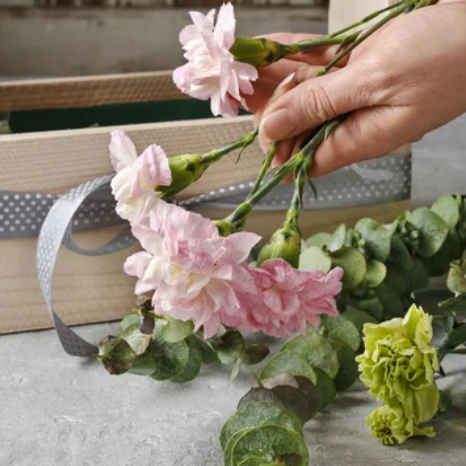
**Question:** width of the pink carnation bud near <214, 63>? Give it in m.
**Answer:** My estimate is 0.048 m.

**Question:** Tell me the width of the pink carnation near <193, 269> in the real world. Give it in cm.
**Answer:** 6.1 cm, roughly.

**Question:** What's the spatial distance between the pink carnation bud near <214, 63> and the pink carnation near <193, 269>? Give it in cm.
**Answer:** Roughly 10.5 cm.

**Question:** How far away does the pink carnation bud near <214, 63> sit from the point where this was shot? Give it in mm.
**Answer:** 717 mm from the camera.

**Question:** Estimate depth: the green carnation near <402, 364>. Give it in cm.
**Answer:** The camera is 75.1 cm from the green carnation near <402, 364>.

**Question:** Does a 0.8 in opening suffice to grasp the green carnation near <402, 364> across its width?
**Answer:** No

